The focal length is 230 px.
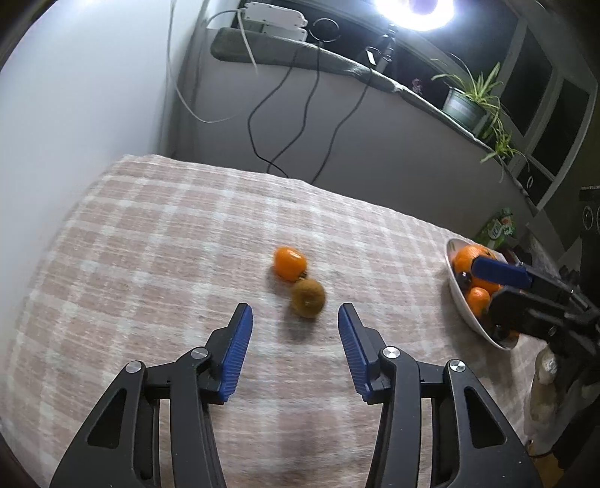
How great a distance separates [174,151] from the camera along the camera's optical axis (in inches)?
19.04

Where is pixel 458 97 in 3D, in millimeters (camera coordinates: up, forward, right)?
(477, 466, 509)

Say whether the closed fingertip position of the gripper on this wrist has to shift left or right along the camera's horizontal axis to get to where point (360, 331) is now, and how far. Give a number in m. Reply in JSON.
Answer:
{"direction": "right", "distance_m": 0.028}

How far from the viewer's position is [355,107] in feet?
1.452

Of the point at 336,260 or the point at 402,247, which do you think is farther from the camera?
the point at 402,247

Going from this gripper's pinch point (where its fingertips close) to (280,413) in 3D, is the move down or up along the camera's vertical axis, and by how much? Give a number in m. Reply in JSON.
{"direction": "down", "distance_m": 0.062}

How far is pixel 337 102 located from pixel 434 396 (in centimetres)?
53.2

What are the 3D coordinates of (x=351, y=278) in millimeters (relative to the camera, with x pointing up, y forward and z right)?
(-26, 206, 51)

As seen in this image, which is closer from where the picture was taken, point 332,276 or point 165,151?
point 332,276

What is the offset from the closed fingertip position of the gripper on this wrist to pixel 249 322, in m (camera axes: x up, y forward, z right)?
(-0.003, -0.016, -0.023)

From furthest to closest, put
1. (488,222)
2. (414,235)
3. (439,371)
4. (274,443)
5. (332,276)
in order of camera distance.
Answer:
(488,222) → (414,235) → (332,276) → (274,443) → (439,371)

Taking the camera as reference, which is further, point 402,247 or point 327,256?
point 402,247

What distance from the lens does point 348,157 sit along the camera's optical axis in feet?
1.796

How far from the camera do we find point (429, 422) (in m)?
0.121

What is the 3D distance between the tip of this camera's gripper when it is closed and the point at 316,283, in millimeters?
38

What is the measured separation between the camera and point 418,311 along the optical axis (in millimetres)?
204

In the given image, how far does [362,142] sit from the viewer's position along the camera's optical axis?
20.25 inches

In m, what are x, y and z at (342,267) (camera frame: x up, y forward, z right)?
(-0.017, 0.212, 0.044)

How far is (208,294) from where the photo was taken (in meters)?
0.152

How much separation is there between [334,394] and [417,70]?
4.832 feet

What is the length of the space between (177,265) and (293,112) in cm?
42.9

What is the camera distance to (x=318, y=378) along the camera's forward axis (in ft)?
0.448

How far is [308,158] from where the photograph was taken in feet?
1.758

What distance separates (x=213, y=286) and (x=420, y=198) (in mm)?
704

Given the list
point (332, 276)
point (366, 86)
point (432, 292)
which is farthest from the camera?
point (366, 86)

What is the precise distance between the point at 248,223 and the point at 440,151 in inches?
24.42

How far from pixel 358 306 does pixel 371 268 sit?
0.172 feet
